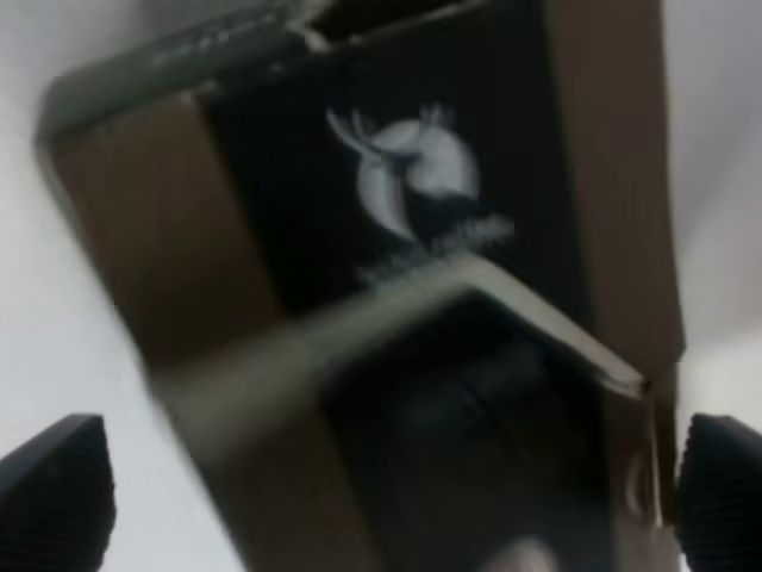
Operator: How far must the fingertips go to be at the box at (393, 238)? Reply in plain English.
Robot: Measured at the fingertips, my distance to the box at (393, 238) is 0.042 m.
